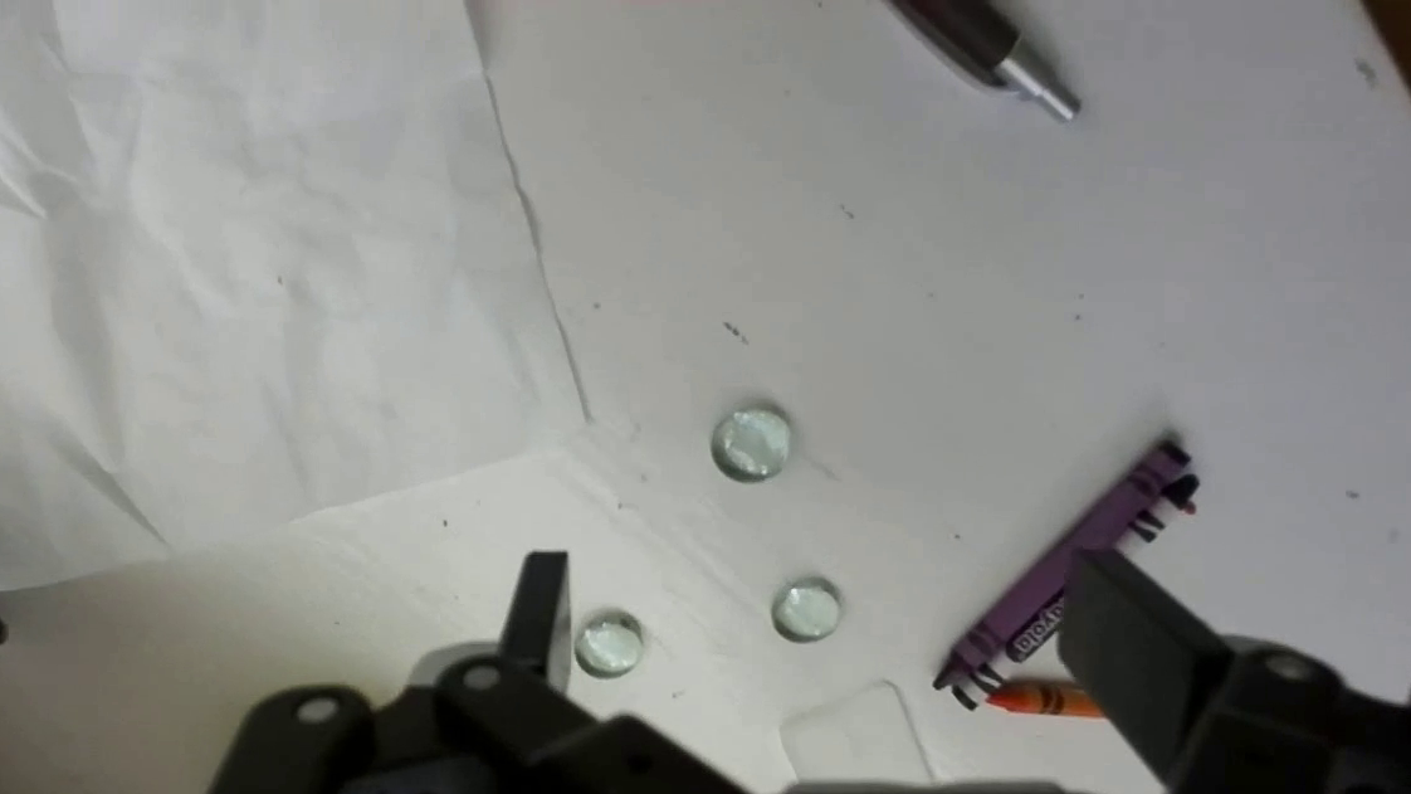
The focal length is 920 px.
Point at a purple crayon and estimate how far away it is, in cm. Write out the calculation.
Location: (1007, 614)
Opposite edges: (938, 688), (1181, 449)
Span in the image = √((1181 - 938)² + (688 - 449)²) = 341 px
Real span ≈ 9.1 cm
Depth = focal length × real span / span in the image = 920 × 9.1 / 341 = 24.6 cm
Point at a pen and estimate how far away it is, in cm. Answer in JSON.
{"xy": [979, 42], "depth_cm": 19.9}
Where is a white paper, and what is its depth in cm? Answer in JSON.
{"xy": [196, 310], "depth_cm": 20.9}
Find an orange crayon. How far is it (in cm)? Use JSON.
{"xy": [1051, 702], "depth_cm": 26.8}
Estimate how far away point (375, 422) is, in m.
0.22
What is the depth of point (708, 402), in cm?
23.1
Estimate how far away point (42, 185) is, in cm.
18.8
